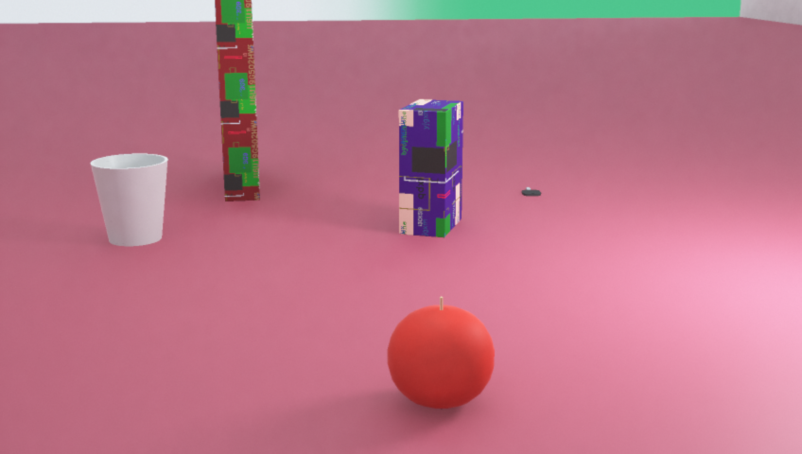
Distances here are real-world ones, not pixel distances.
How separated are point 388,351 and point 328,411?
0.066 m

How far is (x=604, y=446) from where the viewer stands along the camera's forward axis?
2.284 feet

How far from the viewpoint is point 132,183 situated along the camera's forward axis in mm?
1153

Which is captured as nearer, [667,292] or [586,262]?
[667,292]

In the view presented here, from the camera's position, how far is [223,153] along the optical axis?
1.380 m

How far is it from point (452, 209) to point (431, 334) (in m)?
0.534

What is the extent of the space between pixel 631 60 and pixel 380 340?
2632 millimetres

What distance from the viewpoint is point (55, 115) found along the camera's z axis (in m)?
2.163

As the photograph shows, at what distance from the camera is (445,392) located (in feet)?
2.370

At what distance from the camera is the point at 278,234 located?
123.4 cm

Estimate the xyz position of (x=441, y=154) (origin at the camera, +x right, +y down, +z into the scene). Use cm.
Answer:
(4.9, -8.9, 118.8)

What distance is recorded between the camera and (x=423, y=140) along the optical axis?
1.190 m

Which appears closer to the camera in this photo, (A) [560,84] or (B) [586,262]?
(B) [586,262]

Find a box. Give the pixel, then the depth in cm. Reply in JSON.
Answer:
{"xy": [430, 166], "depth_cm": 119.6}

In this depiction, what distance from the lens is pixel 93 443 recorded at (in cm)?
70.3

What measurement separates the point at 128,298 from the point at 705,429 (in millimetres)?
585

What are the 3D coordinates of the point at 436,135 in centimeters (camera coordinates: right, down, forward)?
(4.3, -11.1, 118.4)

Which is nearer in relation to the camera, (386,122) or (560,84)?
(386,122)
